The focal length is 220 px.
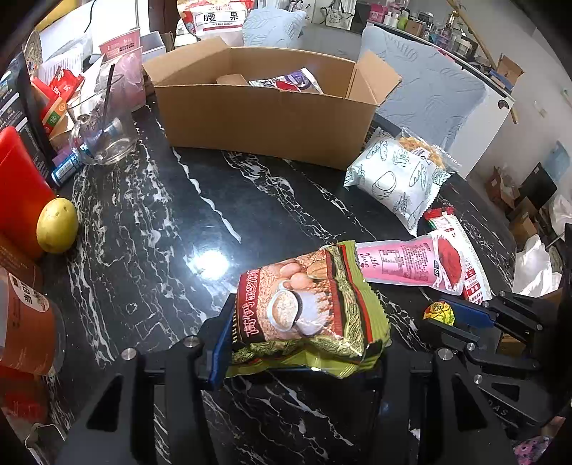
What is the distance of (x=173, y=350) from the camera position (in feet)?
0.222

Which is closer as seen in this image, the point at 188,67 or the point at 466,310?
the point at 466,310

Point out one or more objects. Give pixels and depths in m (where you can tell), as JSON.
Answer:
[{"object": "red container", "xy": [18, 186]}, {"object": "yellow fruit", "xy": [57, 225]}, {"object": "glass jug", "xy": [100, 132]}, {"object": "open cardboard box", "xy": [265, 114], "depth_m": 0.181}, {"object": "black marble table", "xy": [161, 222], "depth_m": 0.176}, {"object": "lollipop", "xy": [438, 310], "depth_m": 0.134}]

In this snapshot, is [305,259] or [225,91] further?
[225,91]

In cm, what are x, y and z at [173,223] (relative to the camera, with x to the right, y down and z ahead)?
(-9.9, -1.6, 17.7)

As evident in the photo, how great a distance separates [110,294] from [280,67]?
42.4 cm

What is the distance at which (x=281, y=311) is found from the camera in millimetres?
84

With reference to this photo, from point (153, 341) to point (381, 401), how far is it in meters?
0.147

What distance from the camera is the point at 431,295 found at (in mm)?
162

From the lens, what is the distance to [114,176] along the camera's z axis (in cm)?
20.3

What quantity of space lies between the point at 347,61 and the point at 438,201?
28.2 cm

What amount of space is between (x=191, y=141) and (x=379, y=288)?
24.9 cm

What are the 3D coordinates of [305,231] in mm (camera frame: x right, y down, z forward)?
(17, -9, 184)

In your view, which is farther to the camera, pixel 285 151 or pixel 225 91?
pixel 285 151

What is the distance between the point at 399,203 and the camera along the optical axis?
0.182 m

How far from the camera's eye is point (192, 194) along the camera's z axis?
19.5cm

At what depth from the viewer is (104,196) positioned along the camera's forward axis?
0.609ft

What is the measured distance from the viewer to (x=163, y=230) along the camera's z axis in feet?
0.564
